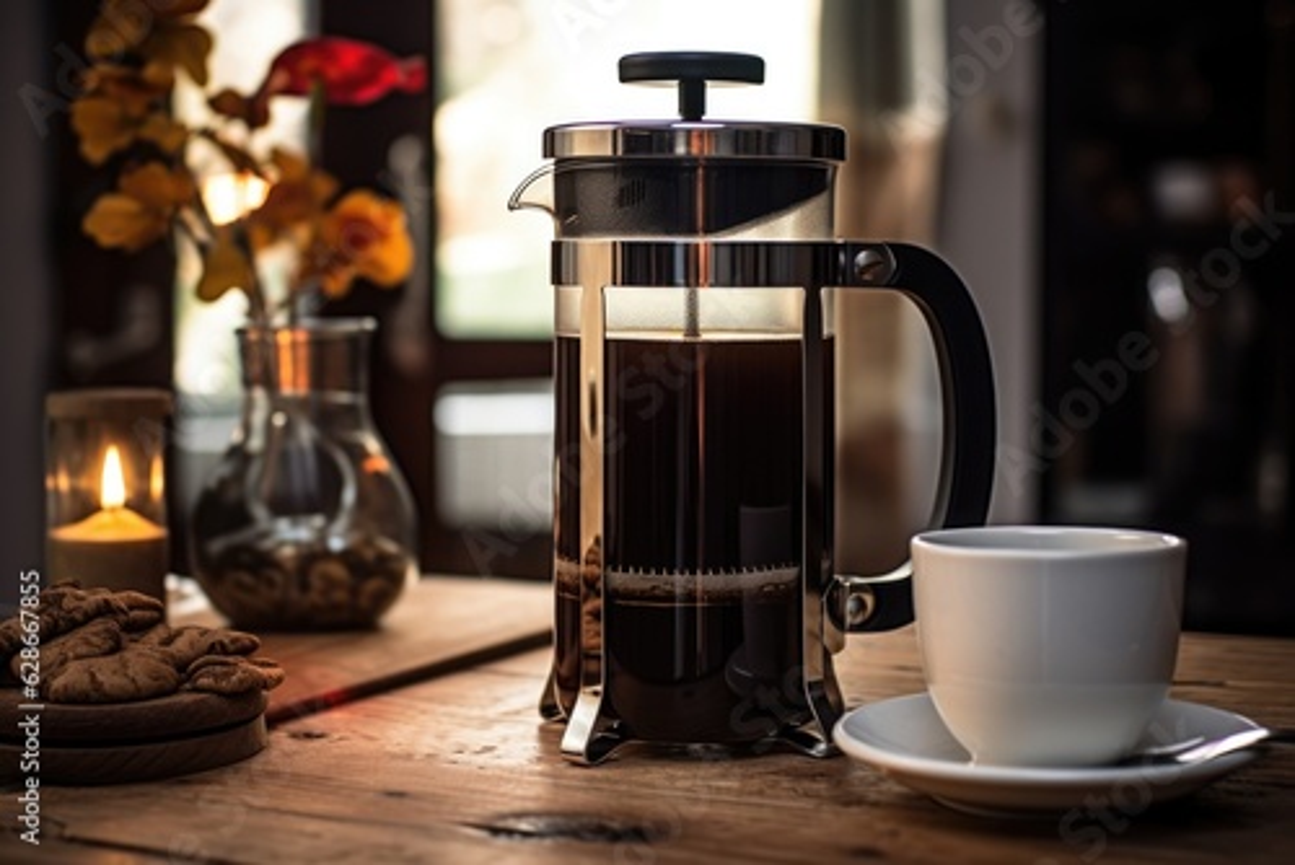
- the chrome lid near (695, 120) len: 4.3 in
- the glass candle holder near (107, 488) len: 3.5 in
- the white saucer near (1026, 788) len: 5.3 in
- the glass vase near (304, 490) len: 5.6 in
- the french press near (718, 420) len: 10.0 in
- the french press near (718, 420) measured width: 6.3 in
